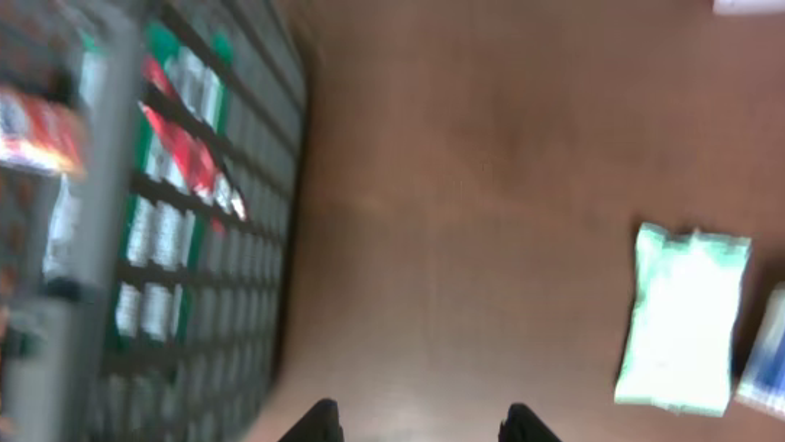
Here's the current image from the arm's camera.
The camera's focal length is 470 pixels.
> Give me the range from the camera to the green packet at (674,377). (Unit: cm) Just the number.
37.2
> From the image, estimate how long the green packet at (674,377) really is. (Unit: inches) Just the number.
5.7
